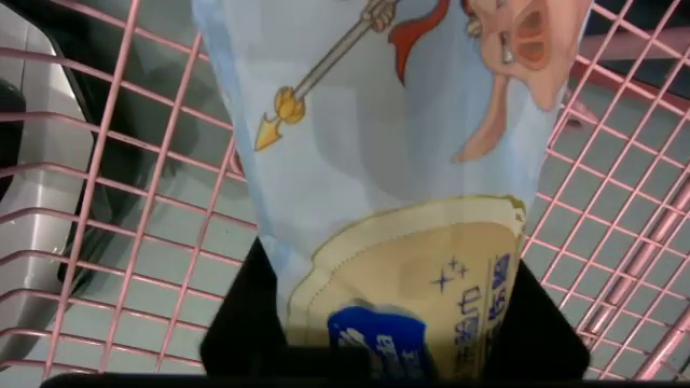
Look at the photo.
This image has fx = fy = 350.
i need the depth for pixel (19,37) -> 482 mm.
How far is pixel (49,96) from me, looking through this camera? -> 510 mm.
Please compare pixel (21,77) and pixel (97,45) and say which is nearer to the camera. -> Pixel (21,77).
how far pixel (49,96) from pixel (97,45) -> 206 mm.
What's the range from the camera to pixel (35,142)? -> 536 mm.
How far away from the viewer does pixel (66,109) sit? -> 515 mm.
